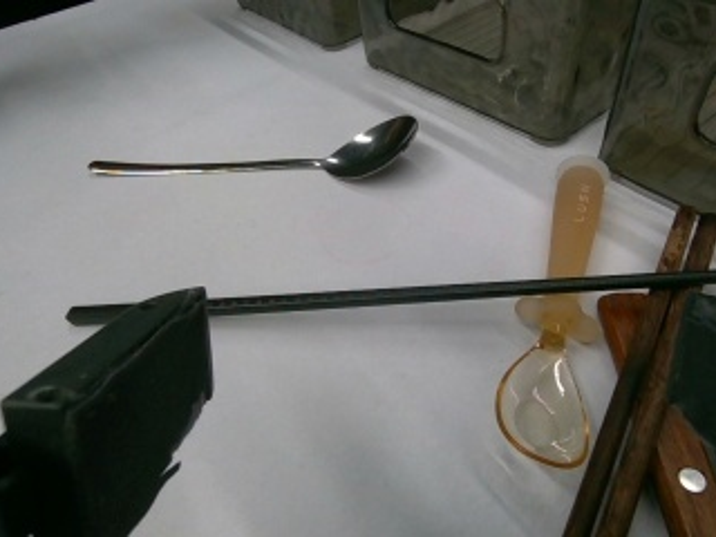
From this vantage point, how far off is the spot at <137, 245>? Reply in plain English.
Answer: Looking through the camera, the spot at <137, 245> is about 23.1 cm away.
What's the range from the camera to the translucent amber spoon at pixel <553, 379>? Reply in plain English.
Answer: The translucent amber spoon at pixel <553, 379> sits 14.3 cm from the camera.
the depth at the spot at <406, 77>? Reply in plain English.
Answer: In camera coordinates, the spot at <406, 77> has a depth of 28.5 cm.
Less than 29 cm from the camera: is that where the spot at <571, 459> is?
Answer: Yes
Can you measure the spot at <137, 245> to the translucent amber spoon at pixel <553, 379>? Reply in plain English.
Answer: The estimated distance from the translucent amber spoon at pixel <553, 379> to the spot at <137, 245> is 18.8 cm.
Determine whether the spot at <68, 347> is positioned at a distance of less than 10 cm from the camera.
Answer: No
